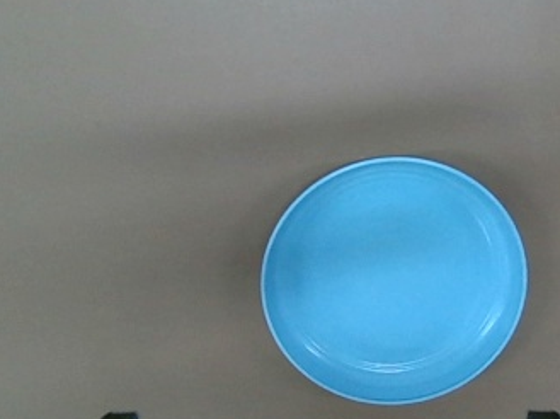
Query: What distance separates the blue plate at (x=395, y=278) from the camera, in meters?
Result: 0.508 m
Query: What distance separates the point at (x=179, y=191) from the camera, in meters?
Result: 0.506 m
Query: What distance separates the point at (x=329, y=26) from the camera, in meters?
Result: 0.460 m
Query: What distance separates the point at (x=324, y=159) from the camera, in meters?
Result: 0.489 m
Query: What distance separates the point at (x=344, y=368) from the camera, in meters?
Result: 0.524 m
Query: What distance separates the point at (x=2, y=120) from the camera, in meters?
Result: 0.501 m
